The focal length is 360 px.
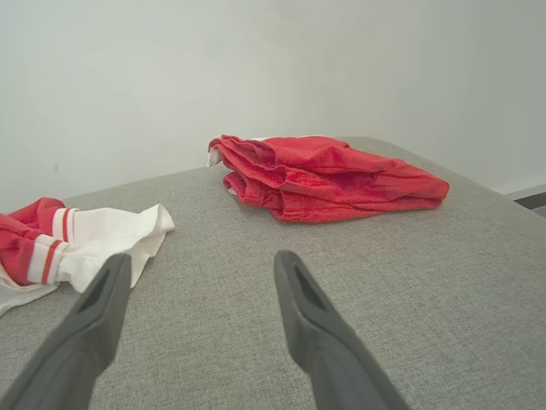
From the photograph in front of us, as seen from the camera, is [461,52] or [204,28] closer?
[204,28]

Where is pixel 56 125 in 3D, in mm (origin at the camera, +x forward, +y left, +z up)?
(532, 335, 127)

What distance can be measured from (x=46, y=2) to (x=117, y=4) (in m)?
0.095

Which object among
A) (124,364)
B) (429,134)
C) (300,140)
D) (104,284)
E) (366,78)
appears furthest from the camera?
(429,134)

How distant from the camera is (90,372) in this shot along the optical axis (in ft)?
0.228

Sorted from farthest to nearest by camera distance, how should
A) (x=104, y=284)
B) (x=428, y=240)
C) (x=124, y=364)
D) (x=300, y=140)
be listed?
(x=300, y=140), (x=428, y=240), (x=124, y=364), (x=104, y=284)

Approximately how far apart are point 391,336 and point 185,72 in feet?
1.640

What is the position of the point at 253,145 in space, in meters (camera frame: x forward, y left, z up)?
(0.326, 0.018, 0.052)

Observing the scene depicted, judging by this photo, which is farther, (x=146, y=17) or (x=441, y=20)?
(x=441, y=20)

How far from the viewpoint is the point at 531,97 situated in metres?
0.781

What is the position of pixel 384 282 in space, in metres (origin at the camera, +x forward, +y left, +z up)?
(0.246, -0.074, -0.052)

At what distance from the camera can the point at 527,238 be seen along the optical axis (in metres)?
0.287

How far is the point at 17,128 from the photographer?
0.515 m

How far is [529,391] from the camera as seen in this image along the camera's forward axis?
0.582ft

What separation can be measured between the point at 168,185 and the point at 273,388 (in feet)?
0.954

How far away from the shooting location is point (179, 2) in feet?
1.748

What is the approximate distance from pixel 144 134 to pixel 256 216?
34.5cm

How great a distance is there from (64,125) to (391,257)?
0.514m

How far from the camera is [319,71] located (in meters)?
0.635

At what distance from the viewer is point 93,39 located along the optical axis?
1.679 feet

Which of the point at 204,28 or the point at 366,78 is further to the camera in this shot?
the point at 366,78

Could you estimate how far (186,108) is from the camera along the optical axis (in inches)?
23.12

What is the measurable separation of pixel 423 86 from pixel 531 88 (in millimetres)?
237
